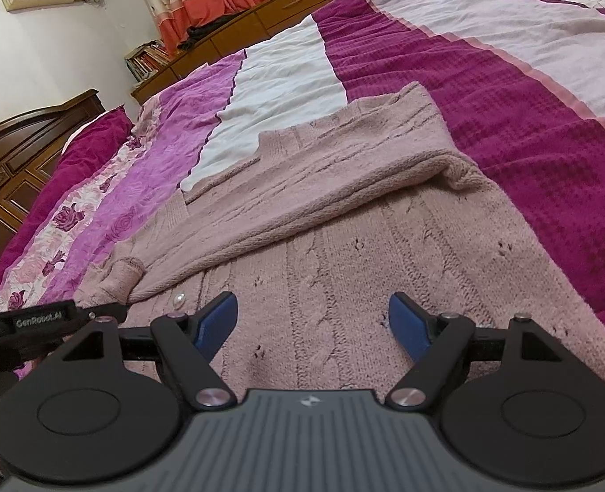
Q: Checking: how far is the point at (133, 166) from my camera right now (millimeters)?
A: The point at (133, 166) has a depth from the camera of 945mm.
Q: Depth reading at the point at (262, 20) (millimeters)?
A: The point at (262, 20) lies at roughly 2005mm from the camera.
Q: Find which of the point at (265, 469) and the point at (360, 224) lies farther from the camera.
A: In terms of distance to the camera, between the point at (265, 469) and the point at (360, 224) the larger belongs to the point at (360, 224).
